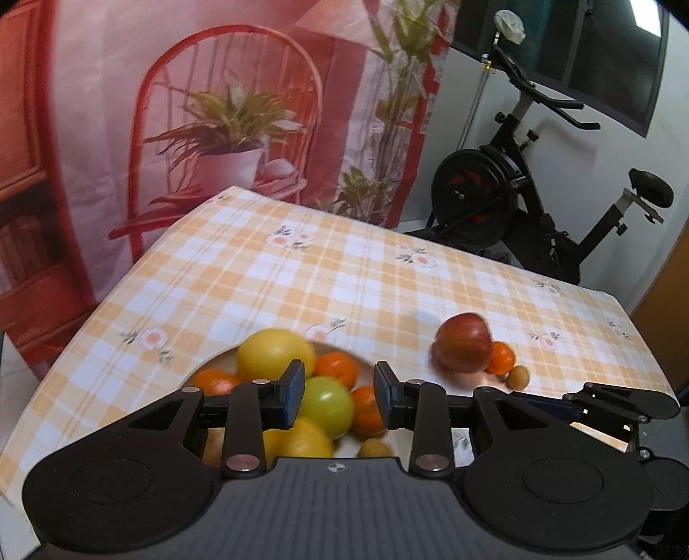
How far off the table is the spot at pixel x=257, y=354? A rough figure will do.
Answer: It's 2 inches up.
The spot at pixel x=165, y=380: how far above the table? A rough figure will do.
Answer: Its height is 0 inches.
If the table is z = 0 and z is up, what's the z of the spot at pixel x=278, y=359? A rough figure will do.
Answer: Its height is 2 inches.
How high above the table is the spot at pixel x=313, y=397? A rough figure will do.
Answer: It's 2 inches up.
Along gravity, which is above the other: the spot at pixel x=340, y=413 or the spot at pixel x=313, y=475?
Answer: It's the spot at pixel x=313, y=475.
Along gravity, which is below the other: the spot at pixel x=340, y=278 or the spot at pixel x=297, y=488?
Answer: The spot at pixel x=340, y=278 is lower.
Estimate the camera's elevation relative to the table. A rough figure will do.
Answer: It's 9 inches up.
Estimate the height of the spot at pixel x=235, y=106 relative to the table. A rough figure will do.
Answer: It's 6 inches up.
